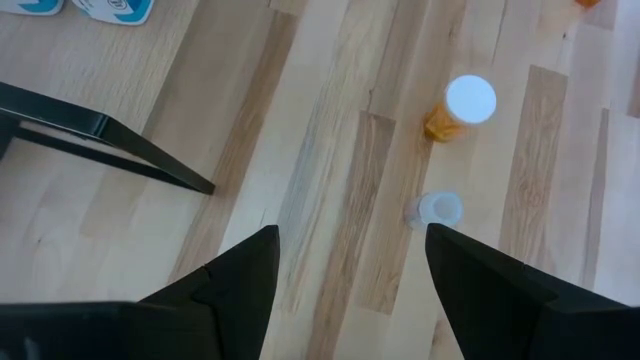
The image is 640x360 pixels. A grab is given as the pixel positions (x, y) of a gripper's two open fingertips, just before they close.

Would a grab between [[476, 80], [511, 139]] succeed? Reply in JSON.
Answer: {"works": false, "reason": "slips"}

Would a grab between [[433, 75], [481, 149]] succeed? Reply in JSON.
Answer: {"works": true}

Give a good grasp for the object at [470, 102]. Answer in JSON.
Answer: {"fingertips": [[432, 87], [479, 138]]}

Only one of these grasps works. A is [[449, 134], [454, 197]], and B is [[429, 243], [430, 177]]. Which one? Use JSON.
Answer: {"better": "B", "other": "finger_hits_object"}

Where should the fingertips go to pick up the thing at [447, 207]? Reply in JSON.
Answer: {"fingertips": [[427, 235], [431, 184]]}

